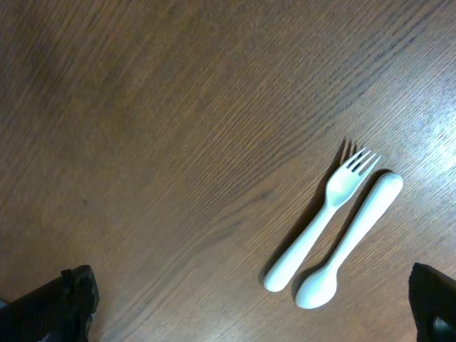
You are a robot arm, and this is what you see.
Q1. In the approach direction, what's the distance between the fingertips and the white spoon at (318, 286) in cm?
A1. 14.7 cm

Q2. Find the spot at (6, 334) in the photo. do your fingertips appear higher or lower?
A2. higher

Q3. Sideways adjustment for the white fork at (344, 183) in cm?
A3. right 8.1 cm

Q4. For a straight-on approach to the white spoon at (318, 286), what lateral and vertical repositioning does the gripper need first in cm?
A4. right 6.8 cm, down 15.0 cm

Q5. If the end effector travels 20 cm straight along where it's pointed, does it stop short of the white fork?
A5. nope

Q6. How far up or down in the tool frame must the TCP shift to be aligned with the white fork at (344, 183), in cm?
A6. down 4.5 cm

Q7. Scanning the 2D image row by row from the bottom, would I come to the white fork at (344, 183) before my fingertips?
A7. nope

